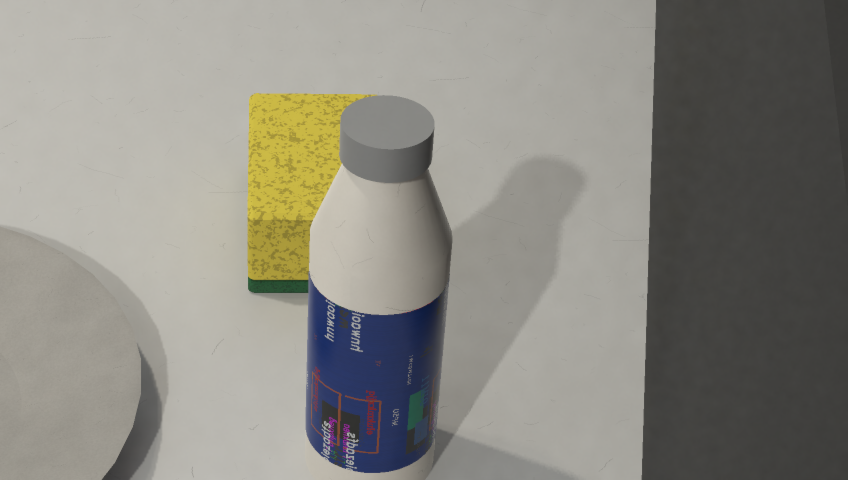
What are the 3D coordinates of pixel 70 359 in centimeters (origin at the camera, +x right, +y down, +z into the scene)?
(-13.4, 4.5, 66.4)

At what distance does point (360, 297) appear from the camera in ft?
1.878

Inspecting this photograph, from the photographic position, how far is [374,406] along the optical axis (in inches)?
23.70

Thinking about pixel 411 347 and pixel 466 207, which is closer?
pixel 411 347

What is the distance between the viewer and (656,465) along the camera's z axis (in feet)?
1.950

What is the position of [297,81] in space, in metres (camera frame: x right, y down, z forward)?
(-0.061, -0.076, 0.841)

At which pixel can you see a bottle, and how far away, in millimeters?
(377, 300), 572 millimeters

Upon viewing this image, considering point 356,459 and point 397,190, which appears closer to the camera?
point 397,190

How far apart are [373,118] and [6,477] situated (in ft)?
0.625

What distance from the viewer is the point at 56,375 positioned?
660mm

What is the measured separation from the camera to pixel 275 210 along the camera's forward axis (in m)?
0.696

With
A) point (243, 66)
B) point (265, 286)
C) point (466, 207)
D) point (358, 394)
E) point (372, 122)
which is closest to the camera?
point (372, 122)

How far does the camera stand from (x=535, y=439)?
66.1 cm

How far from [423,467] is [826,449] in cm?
35.6

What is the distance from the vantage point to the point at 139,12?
88.2cm

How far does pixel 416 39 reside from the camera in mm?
877

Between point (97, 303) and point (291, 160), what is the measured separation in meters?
0.101

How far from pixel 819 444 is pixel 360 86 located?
56.5 centimetres
